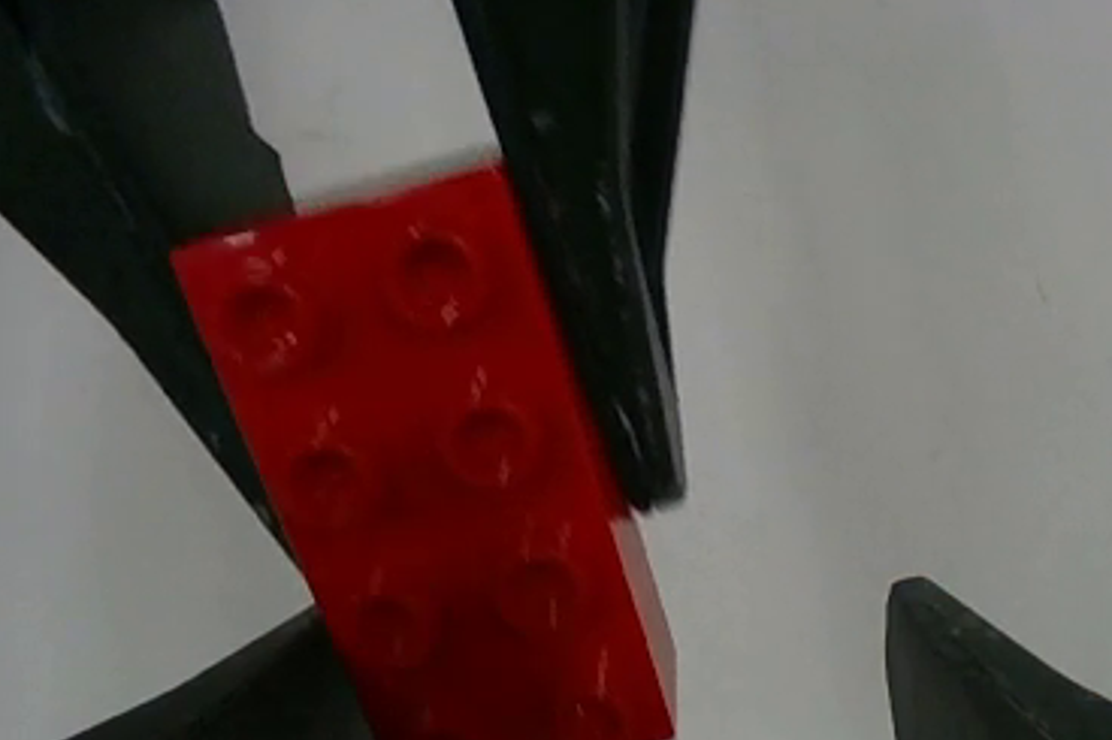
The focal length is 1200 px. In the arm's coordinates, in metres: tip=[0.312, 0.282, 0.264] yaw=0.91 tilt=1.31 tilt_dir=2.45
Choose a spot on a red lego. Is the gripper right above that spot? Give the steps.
Red lego: pixel (385, 345)
Where the gripper would land: (635, 613)
Error right in the picture ≈ -0.026 m
Error up in the picture ≈ 0.011 m
Picture right, in the arm's axes = (cos(yaw), sin(yaw)) = (cos(0.91), sin(0.91)) = (0.614, 0.790)
Picture up, in the arm's axes = (-sin(yaw), cos(yaw)) = (-0.790, 0.614)
Move = error right · picture right + error up · picture up = -0.026 · (0.614, 0.790) + 0.011 · (-0.790, 0.614) = (-0.025, -0.014) m
New position = tip + move = (0.312, 0.282) + (-0.025, -0.014) = (0.287, 0.268) m
Length of the move = √((-0.025)² + (-0.014)²) = 0.029 m
Lined up (within 0.02 m)? 0.029 ≥ 0.02, so no
